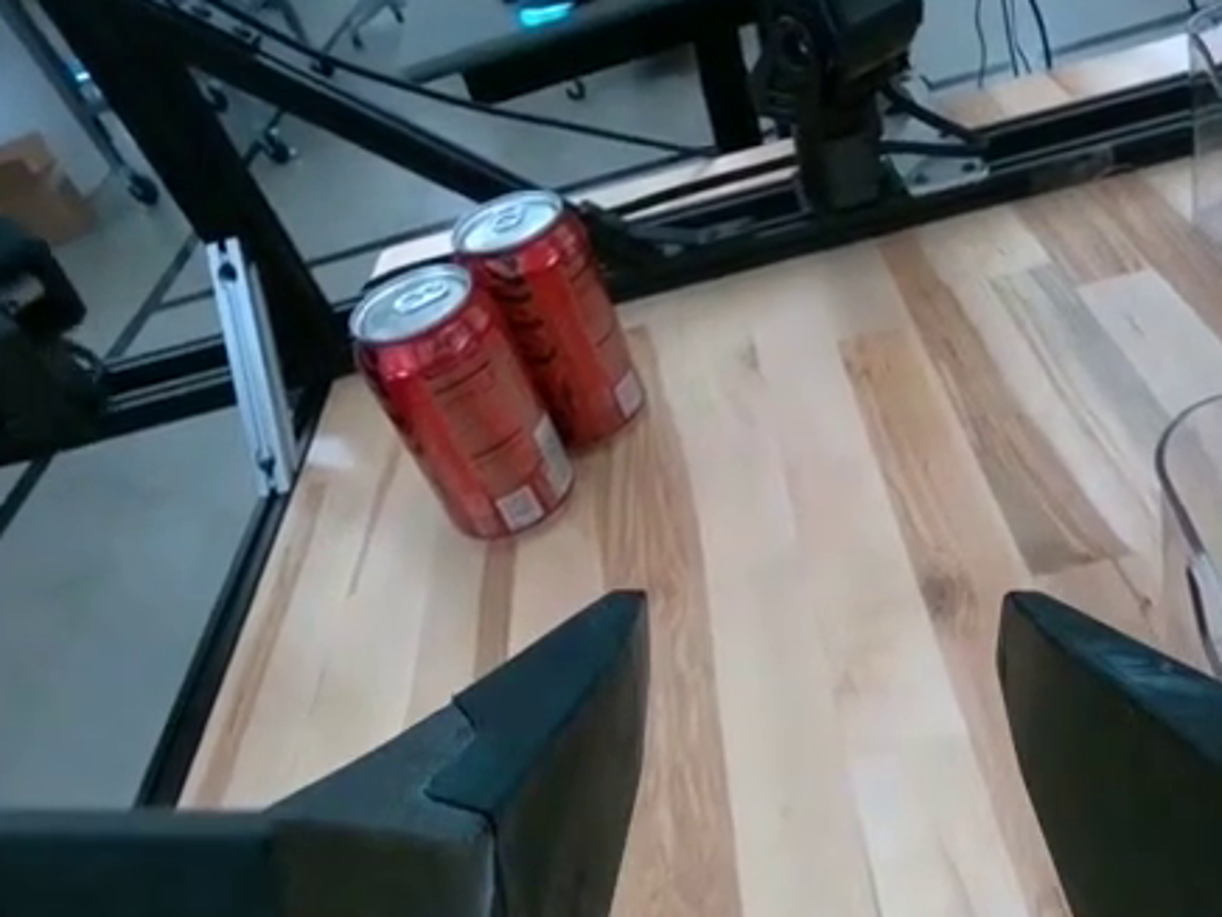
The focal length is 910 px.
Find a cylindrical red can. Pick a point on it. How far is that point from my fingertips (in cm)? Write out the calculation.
Where the fingertips would meet: at (824, 633), depth: about 10.9 cm
Cylindrical red can: at (433, 349), depth: about 37.3 cm
Ahead = object depth - fingertip depth = 37.3 - 10.9 = 26.4 cm
Right of the fingertips: about -13.5 cm
Down from the fingertips: about -7.2 cm
Straight-line distance = sqrt(ahead^2 + right^2 + down^2) = sqrt(26.4^2 + (-13.5)^2 + (-7.2)^2) = 30.5 cm
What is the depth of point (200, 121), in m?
0.49
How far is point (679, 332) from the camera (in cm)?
55.4
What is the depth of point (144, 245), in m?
3.34
